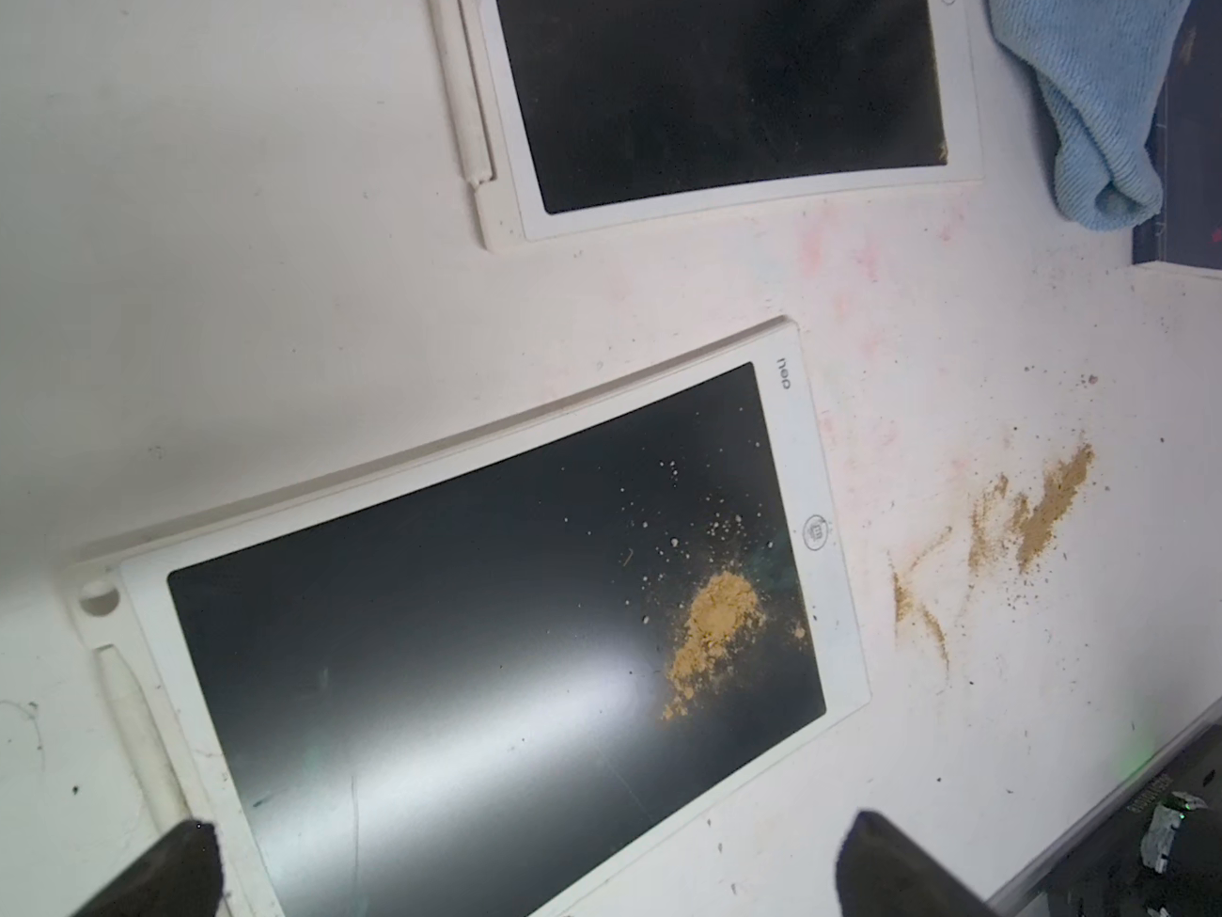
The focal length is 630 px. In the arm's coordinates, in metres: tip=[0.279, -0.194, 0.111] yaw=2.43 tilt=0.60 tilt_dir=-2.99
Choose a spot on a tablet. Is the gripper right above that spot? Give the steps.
Tablet: pixel (470, 664)
Going straight down, the gripper lands at: (391, 659)
Offset right in the image ≈ 0.025 m
Offset up in the image ≈ -0.005 m
Image right, in the arm's axes = (cos(yaw), sin(yaw)) = (cos(2.43), sin(2.43)) = (-0.757, 0.653)
Image up, in the arm's axes = (-sin(yaw), cos(yaw)) = (-0.653, -0.757)
Move = offset right × image right + offset up × image up = 0.025 × (-0.757, 0.653) + (-0.005) × (-0.653, -0.757) = (-0.016, 0.020) m
Target = tip + move = (0.279, -0.194) + (-0.016, 0.020) = (0.263, -0.174) m
Length of the move = √((-0.016)² + 0.020²) = 0.026 m
Lined up (within 0.02 m)? 0.026 ≥ 0.02, so no
